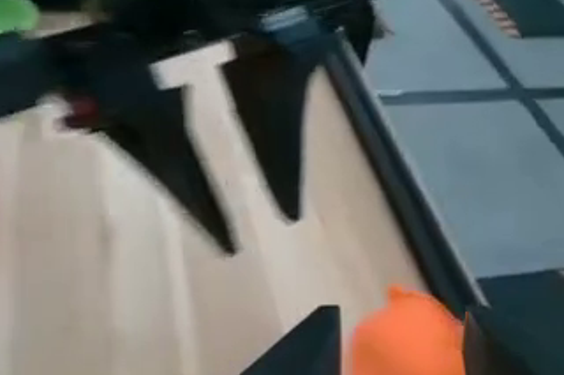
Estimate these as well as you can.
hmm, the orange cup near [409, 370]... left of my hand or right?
right
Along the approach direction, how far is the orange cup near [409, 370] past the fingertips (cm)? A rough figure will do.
14 cm
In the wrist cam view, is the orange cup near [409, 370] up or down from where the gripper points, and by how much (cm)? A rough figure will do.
down: 9 cm
